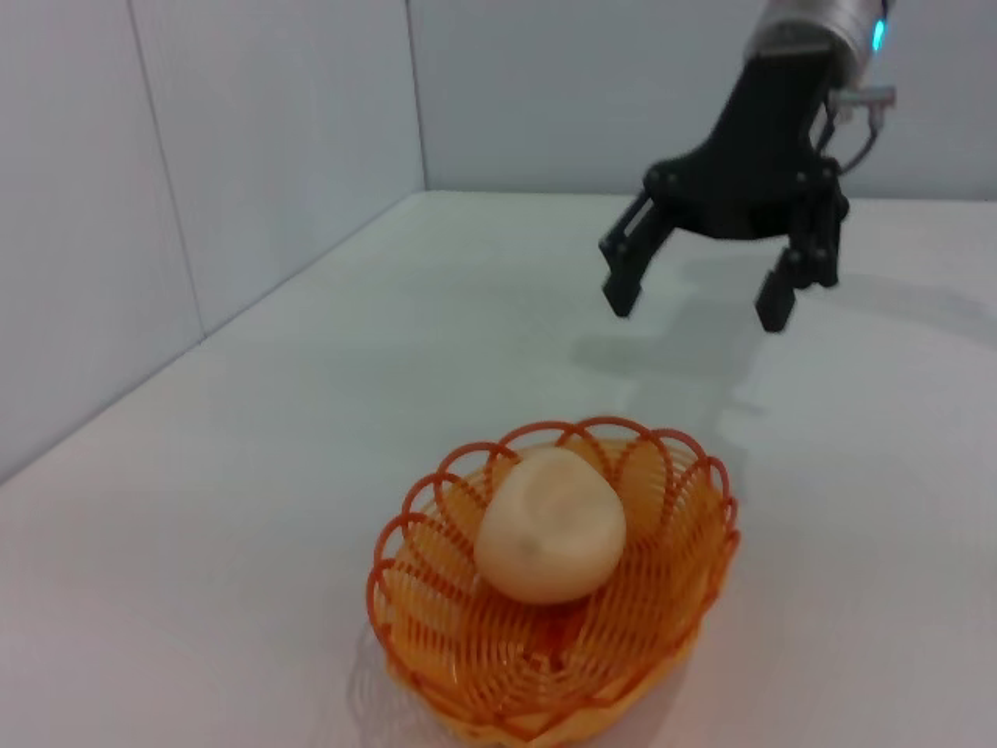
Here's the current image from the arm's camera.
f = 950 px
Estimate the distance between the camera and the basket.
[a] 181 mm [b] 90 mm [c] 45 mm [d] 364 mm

d

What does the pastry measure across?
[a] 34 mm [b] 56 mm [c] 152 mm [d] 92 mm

b

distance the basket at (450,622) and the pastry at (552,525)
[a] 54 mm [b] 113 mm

a

